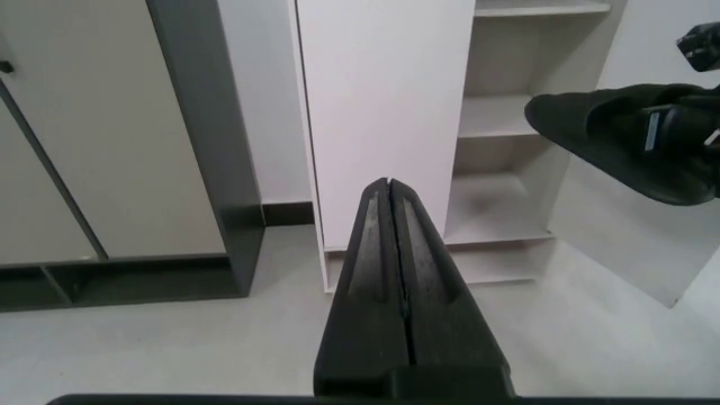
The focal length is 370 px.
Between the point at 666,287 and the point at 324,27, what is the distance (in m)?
0.73

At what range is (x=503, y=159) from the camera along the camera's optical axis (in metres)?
1.04

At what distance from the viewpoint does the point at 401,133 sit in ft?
2.25

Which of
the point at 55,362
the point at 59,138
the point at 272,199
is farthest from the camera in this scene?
the point at 272,199

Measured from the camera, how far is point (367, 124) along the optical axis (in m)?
0.67

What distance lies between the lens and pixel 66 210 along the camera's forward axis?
29.41 inches

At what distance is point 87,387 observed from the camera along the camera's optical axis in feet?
2.46

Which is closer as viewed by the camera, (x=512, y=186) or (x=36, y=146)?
(x=36, y=146)

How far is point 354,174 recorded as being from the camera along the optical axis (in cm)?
73.1

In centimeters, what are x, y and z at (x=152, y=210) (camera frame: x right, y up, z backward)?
(-42.2, -0.4, -75.5)

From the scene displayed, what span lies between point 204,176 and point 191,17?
0.29 meters

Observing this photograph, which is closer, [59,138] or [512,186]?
[59,138]

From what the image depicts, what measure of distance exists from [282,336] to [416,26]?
0.71 metres

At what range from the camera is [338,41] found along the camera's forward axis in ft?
1.91

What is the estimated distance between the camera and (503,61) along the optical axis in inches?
35.27

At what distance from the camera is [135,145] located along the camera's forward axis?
0.67m

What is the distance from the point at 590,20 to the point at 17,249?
128.7 centimetres

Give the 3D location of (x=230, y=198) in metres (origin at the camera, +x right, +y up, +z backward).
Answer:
(-0.285, 0.024, -0.830)

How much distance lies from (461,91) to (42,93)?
718 millimetres

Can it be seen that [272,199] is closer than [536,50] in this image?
No

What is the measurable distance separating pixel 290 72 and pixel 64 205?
56.7 centimetres

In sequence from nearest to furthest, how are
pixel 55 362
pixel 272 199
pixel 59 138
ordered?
pixel 59 138 < pixel 55 362 < pixel 272 199

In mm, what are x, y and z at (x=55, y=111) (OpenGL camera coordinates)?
(-520, 169, -626)
